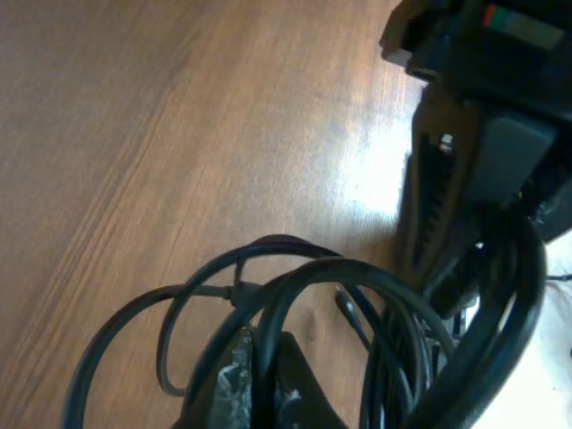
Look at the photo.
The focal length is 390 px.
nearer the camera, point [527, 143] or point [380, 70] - point [527, 143]
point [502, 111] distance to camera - 108 mm
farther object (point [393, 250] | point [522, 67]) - point [393, 250]
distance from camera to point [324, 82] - 516 mm
